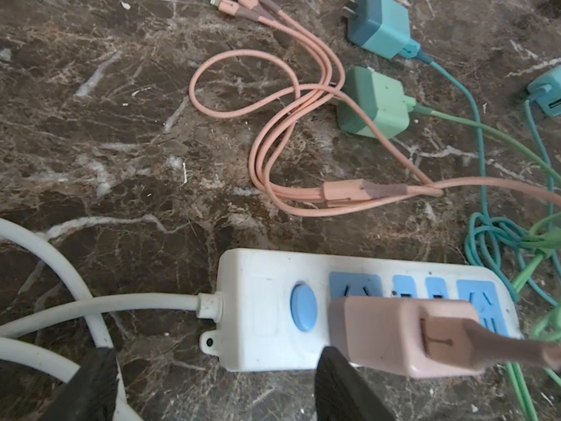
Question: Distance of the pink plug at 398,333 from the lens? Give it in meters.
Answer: 0.137 m.

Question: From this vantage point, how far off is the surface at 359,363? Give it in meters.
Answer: 0.157 m.

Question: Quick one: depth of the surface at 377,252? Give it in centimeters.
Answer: 24.3 cm.

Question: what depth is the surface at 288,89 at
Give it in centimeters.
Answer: 22.7 cm.

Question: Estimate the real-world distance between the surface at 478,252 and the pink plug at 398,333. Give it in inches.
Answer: 7.3 in.

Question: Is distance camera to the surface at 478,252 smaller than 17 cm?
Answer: No.

